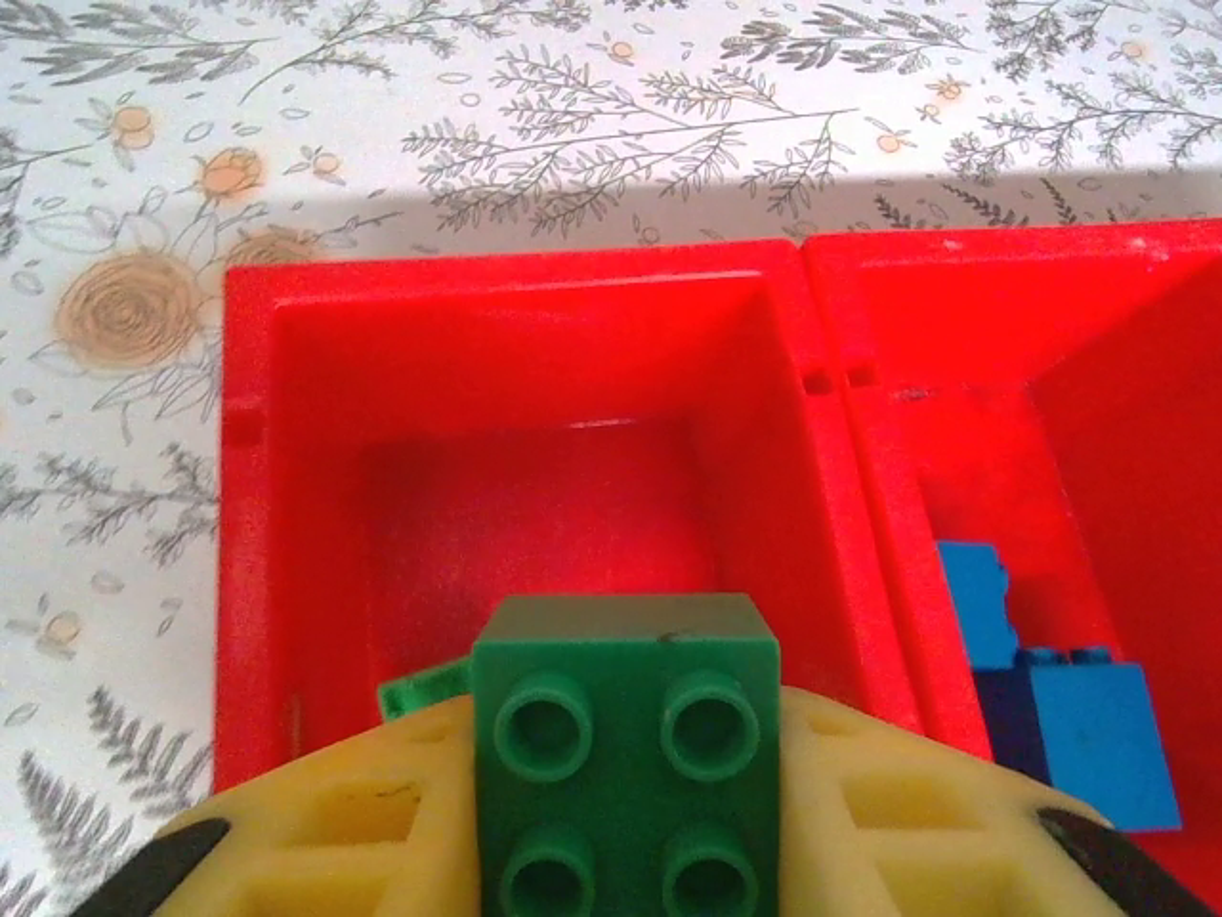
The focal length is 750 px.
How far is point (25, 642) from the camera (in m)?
0.189
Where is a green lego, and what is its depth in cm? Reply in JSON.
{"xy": [405, 696], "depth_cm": 17.1}
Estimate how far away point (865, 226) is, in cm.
26.8
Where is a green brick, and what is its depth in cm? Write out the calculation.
Pixel: (631, 711)
Opposite edges: (476, 755), (778, 755)
Span in the image = 778 - 476 = 302 px
Physical span: about 3.0 cm
Distance = focal length * physical span / span in the image = 750 * 3.0 / 302 = 7.5 cm
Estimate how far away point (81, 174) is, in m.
0.235
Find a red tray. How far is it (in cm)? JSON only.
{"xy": [455, 434], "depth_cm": 21.2}
